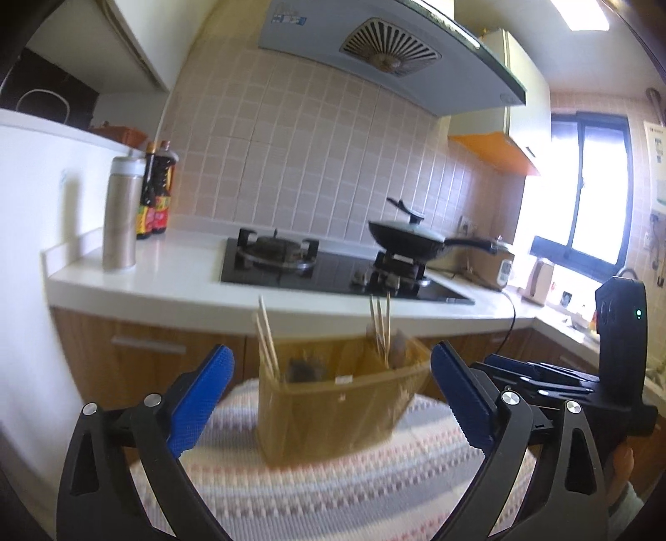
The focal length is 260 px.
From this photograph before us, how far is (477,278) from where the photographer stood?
108.7 cm

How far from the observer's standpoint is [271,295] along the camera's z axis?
429 mm

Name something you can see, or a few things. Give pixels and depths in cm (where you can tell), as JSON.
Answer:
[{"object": "steel flask", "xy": [121, 212], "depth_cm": 30.7}, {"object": "white counter", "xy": [167, 275], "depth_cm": 38.6}, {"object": "striped cloth", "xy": [333, 491], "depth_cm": 20.7}, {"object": "black gas hob", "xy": [333, 271]}, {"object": "tan plastic utensil holder", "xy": [333, 395], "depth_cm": 20.0}, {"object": "lidded wok", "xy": [408, 241], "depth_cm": 72.2}]

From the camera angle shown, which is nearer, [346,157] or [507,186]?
[346,157]

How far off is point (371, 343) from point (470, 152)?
131.3 cm

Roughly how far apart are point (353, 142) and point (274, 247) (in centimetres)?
58.1

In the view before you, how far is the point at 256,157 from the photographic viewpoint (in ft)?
2.664

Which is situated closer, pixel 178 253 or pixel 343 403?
pixel 343 403

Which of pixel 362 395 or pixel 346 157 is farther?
pixel 346 157

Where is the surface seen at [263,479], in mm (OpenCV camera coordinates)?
(-76, 221, 205)

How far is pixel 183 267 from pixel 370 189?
796 mm

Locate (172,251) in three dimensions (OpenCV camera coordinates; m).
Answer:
(-0.380, -0.056, 0.516)

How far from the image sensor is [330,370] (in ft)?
0.944

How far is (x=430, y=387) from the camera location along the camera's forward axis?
64.9cm

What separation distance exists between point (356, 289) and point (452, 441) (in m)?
0.365

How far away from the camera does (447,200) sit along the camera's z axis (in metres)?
1.166

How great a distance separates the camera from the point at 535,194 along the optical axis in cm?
116.7

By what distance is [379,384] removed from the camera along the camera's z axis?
22.0 cm
